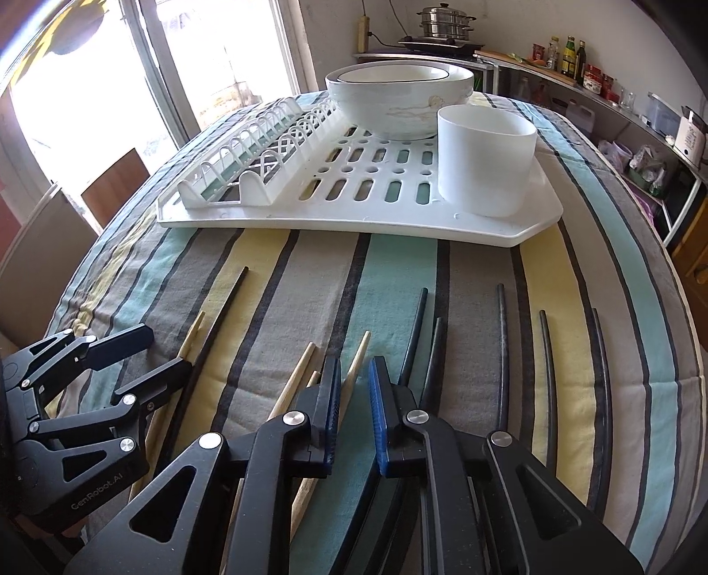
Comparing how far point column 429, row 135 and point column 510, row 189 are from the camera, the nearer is point column 510, row 189.
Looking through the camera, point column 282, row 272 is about 17.3 centimeters away.
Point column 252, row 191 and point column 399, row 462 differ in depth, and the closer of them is point column 399, row 462.
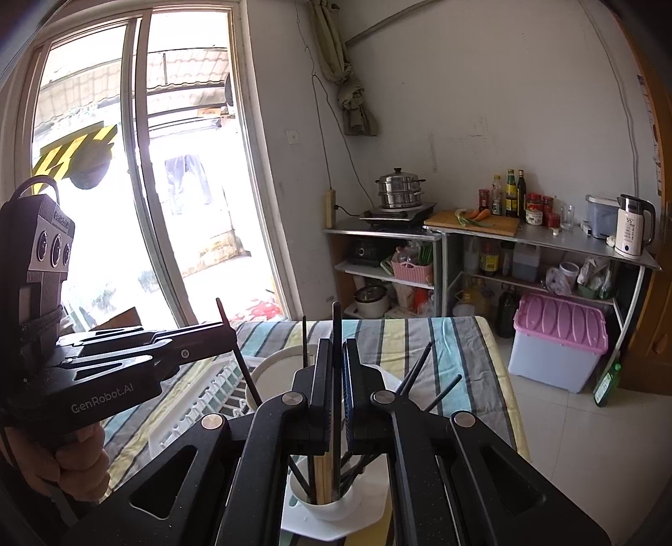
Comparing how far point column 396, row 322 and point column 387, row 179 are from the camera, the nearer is point column 396, row 322.
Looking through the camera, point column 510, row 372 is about 106.7 centimeters away.
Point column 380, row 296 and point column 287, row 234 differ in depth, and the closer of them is point column 287, row 234.
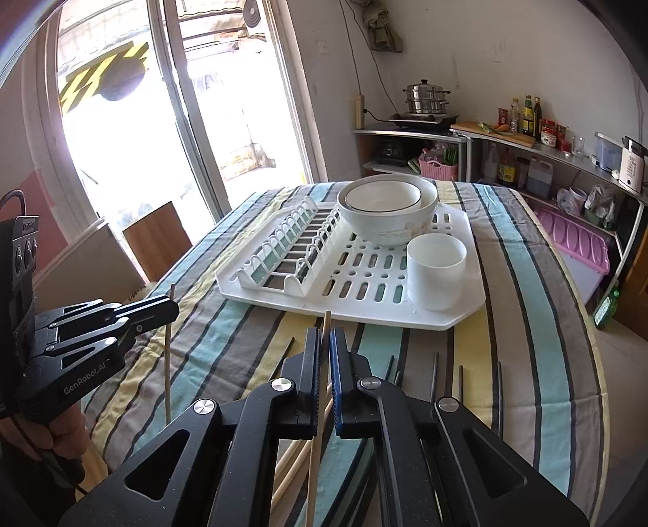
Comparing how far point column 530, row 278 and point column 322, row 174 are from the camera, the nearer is point column 530, row 278.
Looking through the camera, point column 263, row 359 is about 26.9 centimeters away.
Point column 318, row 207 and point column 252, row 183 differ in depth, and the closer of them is point column 318, row 207.
